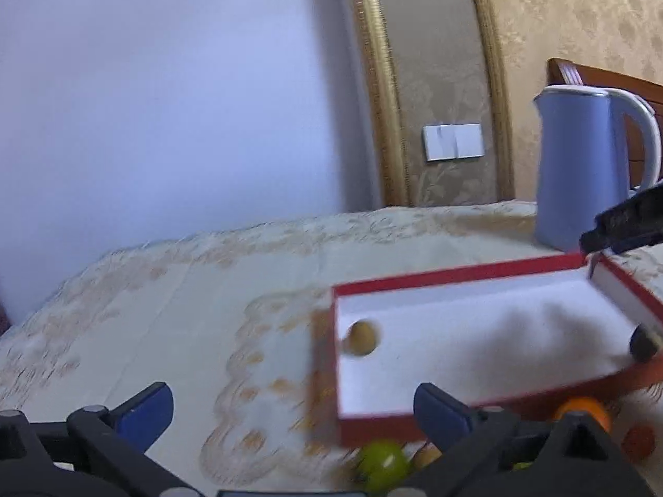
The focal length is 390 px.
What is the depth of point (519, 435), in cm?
8.0
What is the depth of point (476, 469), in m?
0.067
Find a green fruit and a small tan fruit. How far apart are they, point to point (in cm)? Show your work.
Green fruit: pixel (383, 463), depth: about 19.2 cm
Small tan fruit: pixel (363, 338), depth: about 32.1 cm
Gap across the image: about 5.5 cm
Depth gap = 32.1 - 19.2 = 12.9 cm
Distance = sqrt(gap across the image^2 + depth gap^2) = sqrt(5.5^2 + 12.9^2) = 14.0 cm
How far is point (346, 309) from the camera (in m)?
0.389
